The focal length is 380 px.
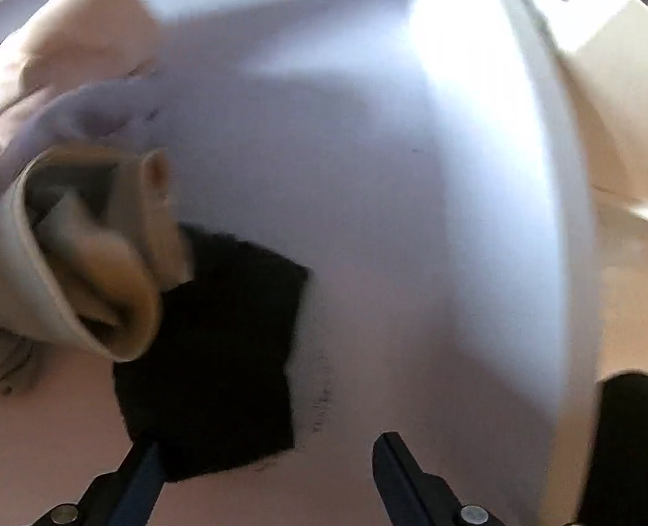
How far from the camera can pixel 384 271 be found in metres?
0.17

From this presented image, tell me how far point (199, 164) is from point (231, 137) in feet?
0.07

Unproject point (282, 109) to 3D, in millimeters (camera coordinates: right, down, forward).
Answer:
(-18, -75, 175)

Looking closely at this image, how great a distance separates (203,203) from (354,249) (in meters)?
0.07

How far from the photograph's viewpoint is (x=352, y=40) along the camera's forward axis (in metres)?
0.19

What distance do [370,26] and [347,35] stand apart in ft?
0.06

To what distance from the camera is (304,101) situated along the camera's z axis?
6.95 inches

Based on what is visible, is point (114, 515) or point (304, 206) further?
point (304, 206)

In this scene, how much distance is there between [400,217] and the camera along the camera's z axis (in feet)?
0.56

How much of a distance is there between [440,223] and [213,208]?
0.332ft

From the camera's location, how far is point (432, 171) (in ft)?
0.57

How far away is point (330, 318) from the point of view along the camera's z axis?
0.524ft

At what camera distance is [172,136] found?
0.17 meters

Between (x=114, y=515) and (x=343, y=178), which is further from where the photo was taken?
(x=343, y=178)

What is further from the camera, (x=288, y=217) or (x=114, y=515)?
(x=288, y=217)

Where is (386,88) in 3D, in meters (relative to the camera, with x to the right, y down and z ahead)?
(0.034, -0.090, 0.182)

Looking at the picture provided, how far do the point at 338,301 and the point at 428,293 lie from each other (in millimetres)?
41

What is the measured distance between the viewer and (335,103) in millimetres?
178

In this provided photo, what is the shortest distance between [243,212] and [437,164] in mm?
94

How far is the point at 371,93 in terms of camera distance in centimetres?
18.1

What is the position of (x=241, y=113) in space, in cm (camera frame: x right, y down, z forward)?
(-3.7, -7.3, 17.3)
